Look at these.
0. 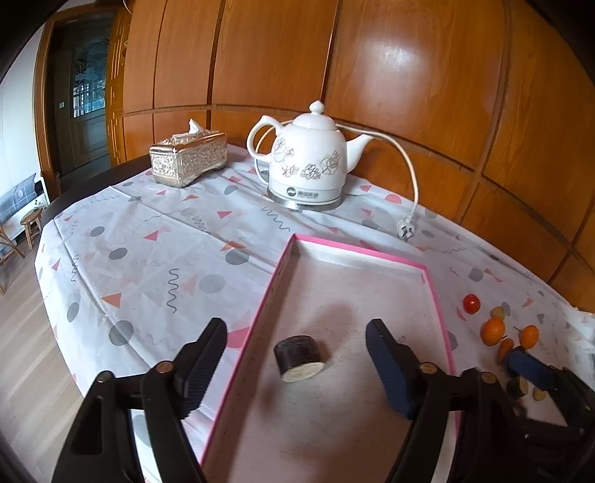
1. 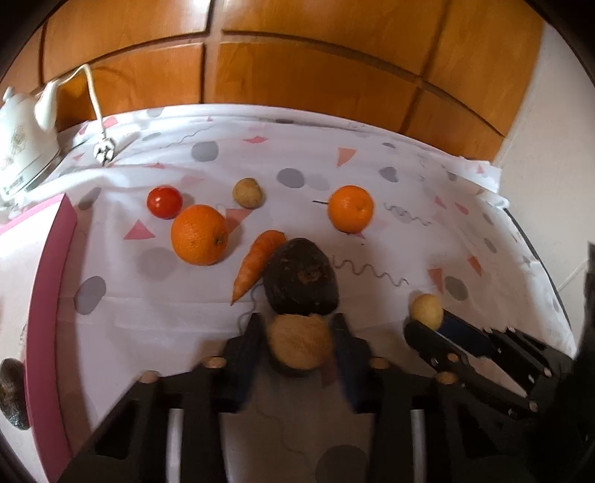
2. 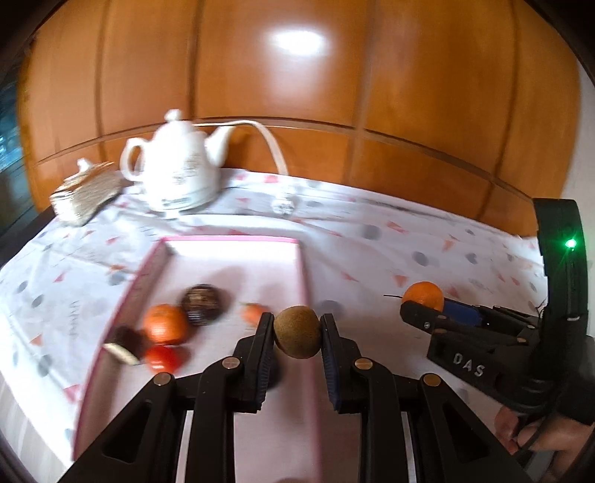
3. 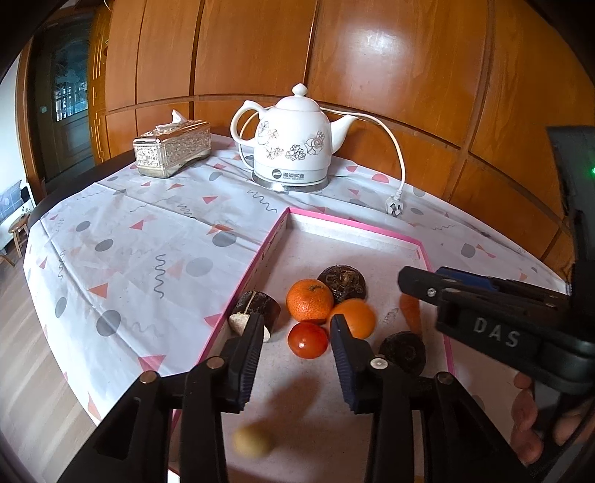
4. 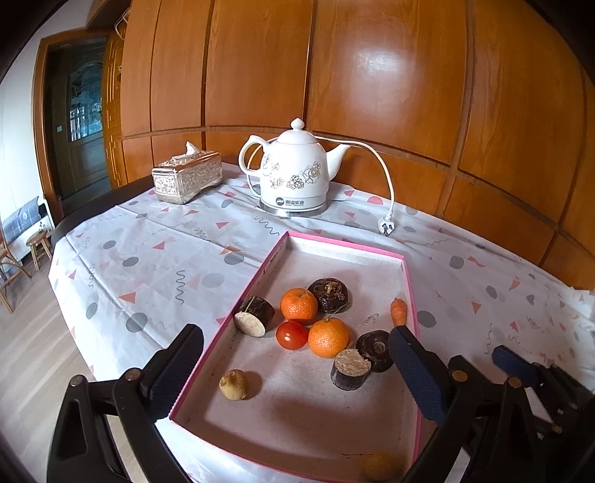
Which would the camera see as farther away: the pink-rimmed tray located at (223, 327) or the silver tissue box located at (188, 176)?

My answer is the silver tissue box.

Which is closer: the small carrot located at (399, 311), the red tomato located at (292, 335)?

The red tomato, by the look of it.

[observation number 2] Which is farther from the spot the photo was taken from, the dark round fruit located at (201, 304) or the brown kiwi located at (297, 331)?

The dark round fruit is deeper.

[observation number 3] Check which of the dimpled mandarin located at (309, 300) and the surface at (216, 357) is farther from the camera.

The dimpled mandarin located at (309, 300) is further away.

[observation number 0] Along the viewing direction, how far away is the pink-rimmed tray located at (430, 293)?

Roughly 24.2 cm.

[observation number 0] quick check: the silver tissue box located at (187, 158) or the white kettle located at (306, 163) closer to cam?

It's the white kettle.

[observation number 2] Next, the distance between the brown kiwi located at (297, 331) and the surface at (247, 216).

Close to 27.9 cm.

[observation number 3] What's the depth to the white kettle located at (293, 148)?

34.6 cm, roughly.

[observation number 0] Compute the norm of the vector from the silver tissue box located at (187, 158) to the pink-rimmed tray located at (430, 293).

Close to 50.3 cm.

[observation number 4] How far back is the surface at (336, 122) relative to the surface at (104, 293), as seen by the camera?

I'd say 23.9 cm.

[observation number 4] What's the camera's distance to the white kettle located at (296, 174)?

Estimated at 41.0 cm.

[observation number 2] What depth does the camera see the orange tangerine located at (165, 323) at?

Depth: 17.0 cm.

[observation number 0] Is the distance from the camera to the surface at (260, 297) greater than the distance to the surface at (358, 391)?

yes

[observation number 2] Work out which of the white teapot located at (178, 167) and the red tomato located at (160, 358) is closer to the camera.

The red tomato, I think.

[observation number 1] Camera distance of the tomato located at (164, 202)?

Roughly 15.1 cm from the viewpoint.

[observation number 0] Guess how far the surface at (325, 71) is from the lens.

About 39.0 cm.

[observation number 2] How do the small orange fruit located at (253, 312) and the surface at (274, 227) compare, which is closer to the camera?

The small orange fruit located at (253, 312), by the look of it.

